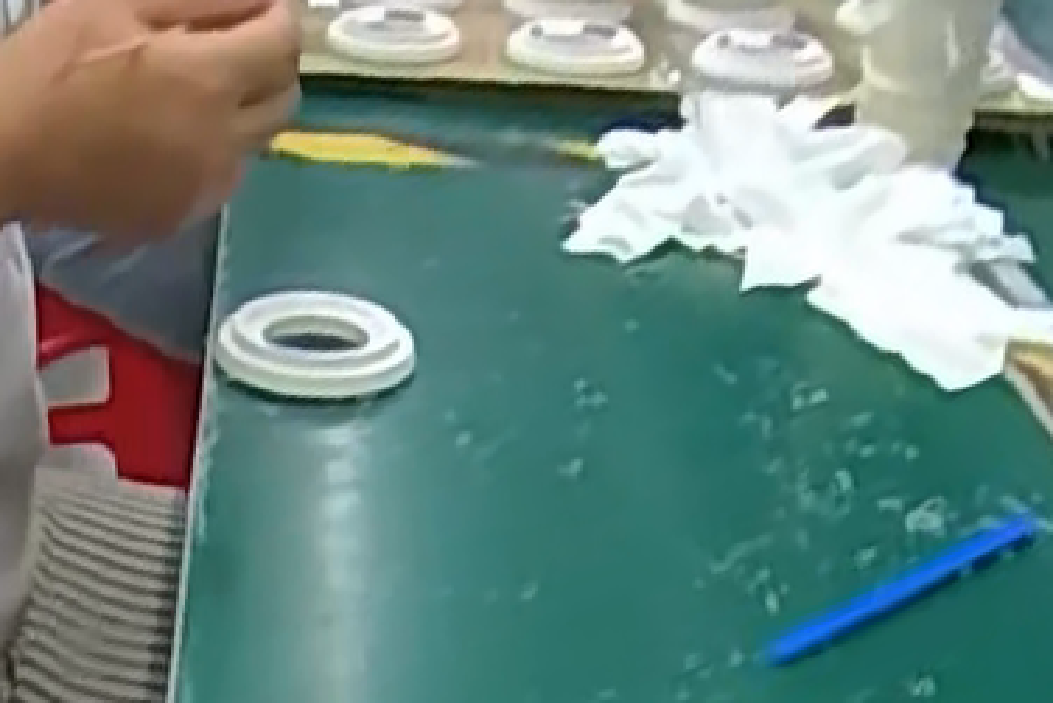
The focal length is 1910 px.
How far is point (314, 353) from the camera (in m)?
0.697
